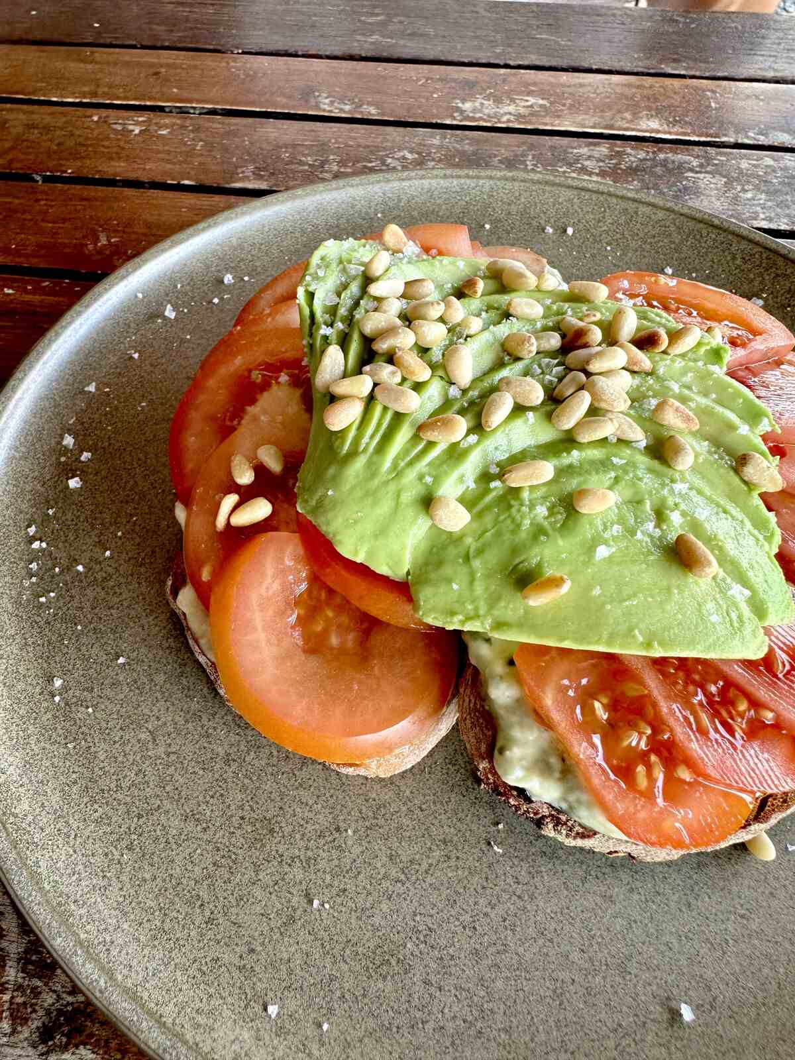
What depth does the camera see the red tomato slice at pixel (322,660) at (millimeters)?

The camera is 282 mm from the red tomato slice at pixel (322,660).

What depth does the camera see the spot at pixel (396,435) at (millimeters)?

The camera is 256 mm from the spot at pixel (396,435).

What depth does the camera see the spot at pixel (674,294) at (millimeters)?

The camera is 323 mm from the spot at pixel (674,294).

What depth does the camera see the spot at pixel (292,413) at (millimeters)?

The camera is 303 mm from the spot at pixel (292,413).

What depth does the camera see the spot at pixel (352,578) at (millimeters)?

The camera is 266 mm from the spot at pixel (352,578).

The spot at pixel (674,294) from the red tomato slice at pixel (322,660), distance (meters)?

About 0.151 m, straight-line.

